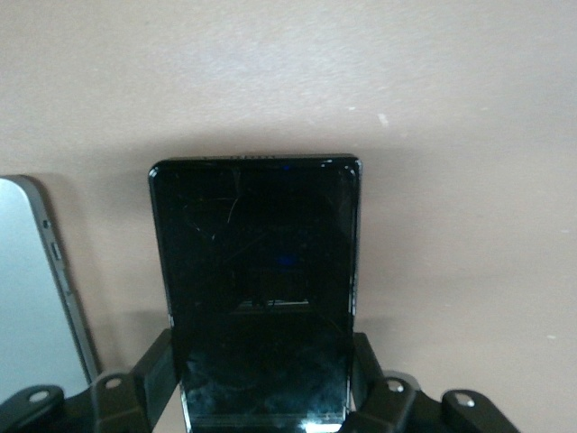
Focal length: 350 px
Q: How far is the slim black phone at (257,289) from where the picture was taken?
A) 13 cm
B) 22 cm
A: A) 13 cm
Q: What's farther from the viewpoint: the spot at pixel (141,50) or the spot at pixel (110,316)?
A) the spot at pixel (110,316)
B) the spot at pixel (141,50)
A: A) the spot at pixel (110,316)
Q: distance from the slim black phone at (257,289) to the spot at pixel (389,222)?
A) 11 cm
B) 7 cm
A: B) 7 cm
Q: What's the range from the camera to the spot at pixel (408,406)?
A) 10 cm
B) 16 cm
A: A) 10 cm
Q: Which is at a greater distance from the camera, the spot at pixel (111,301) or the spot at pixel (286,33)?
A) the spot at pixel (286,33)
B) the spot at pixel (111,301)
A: B) the spot at pixel (111,301)
